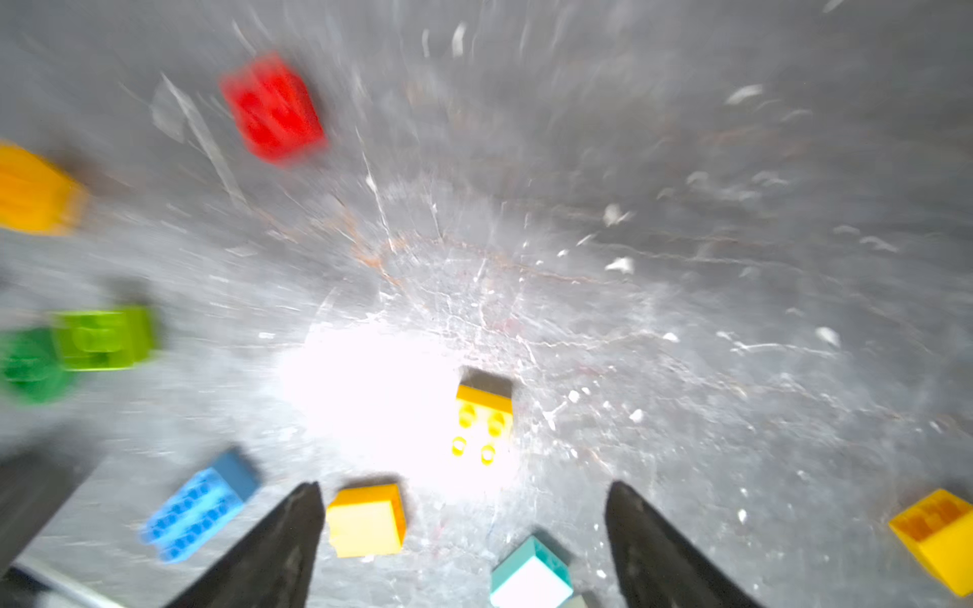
If a cloth were dragged sideways across the view toward the right, which would be the final one it met, the light-blue plastic brick at (208, 501) or the square yellow brick at (366, 518)?
the square yellow brick

A person stands in front of the camera, facing it. Which of their hands, right or left, is nearer to the light-blue plastic brick at (208, 501)?
right

